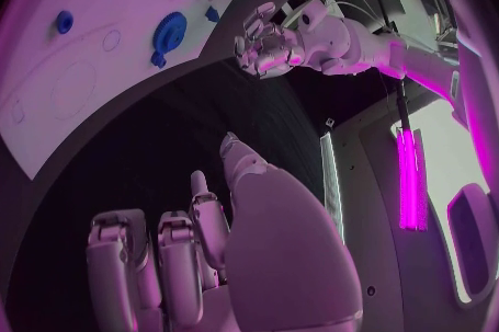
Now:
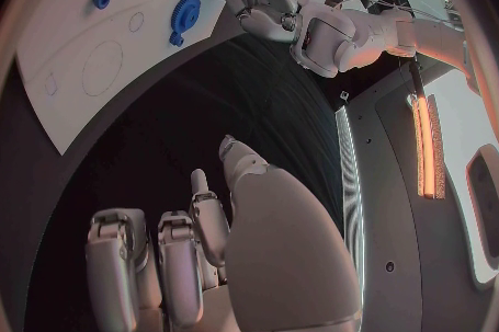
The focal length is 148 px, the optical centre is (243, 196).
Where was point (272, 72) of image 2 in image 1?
[261, 96]
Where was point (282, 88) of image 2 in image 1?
[269, 112]
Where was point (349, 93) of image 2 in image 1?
[334, 120]
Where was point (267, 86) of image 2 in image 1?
[254, 109]
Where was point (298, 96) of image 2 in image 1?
[285, 122]
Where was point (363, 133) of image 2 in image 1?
[347, 160]
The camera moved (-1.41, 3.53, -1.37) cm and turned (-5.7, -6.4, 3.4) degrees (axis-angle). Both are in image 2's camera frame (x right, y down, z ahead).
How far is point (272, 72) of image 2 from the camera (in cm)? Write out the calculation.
In image 1: (261, 96)
Lens distortion: too large to triangulate
Estimated depth ≈ 131.7 cm
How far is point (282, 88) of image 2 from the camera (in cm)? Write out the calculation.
In image 1: (269, 112)
Lens distortion: too large to triangulate
Estimated depth ≈ 135.5 cm
